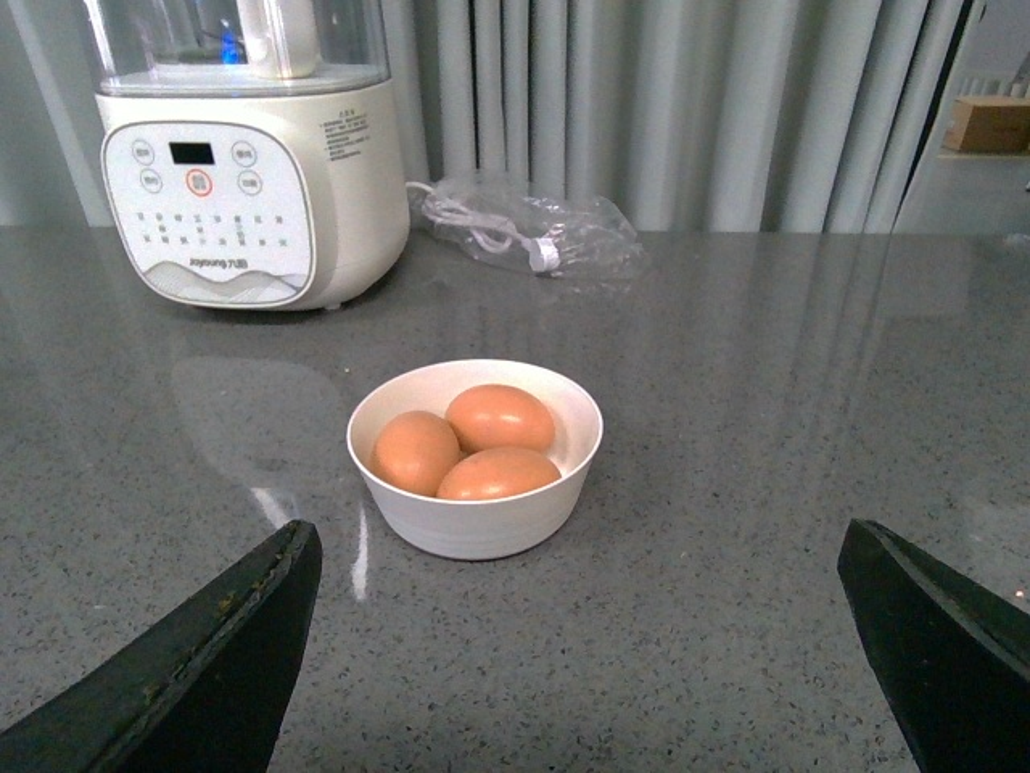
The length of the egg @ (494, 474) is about 5 centimetres.
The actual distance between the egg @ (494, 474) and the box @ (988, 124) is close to 77 centimetres.
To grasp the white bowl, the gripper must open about 11 centimetres.
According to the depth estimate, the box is 71 centimetres from the camera.
